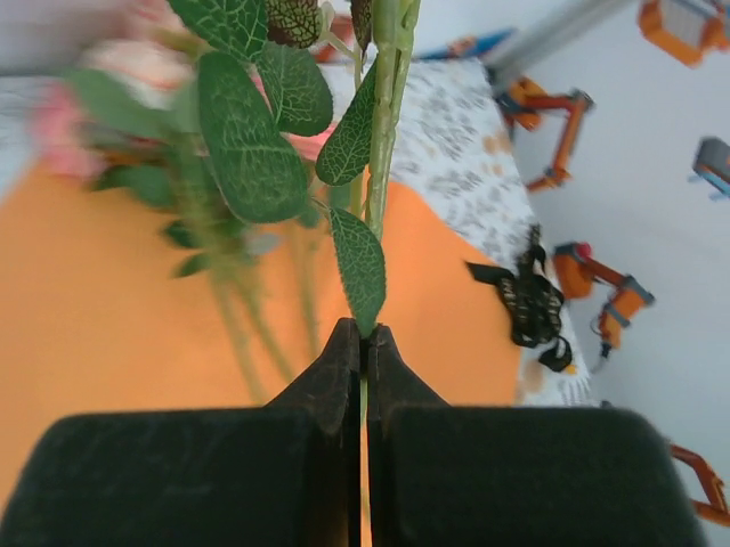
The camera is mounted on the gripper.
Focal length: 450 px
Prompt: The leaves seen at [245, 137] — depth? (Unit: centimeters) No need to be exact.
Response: Roughly 11 cm.

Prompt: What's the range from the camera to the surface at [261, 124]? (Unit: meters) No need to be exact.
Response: Roughly 0.11 m.

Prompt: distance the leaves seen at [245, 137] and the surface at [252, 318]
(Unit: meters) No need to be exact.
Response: Roughly 0.31 m.

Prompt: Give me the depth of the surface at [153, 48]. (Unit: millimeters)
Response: Roughly 307 mm.

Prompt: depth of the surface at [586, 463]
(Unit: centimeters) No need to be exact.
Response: Roughly 3 cm.

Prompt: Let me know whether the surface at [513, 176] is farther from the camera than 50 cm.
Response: Yes.

